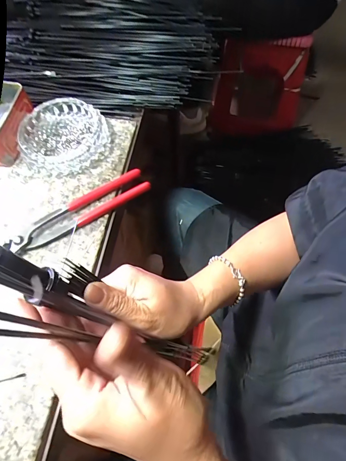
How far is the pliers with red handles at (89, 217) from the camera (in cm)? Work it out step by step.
Endpoints: (2, 246), (141, 171)
Physical span ≈ 20.4 cm
Apparent span = √((141 - 2)² + (246 - 171)²) = 158 px
Focal length ≈ 290 px
Distance = focal length · physical span / apparent span = 290 · 20.4 / 158 = 37.4 cm
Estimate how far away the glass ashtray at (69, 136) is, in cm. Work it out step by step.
Endpoints: (17, 135), (110, 135)
Physical span ≈ 13.3 cm
Apparent span = 110 - 17 = 93 px
Distance = focal length · physical span / apparent span = 290 · 13.3 / 93 = 41.5 cm
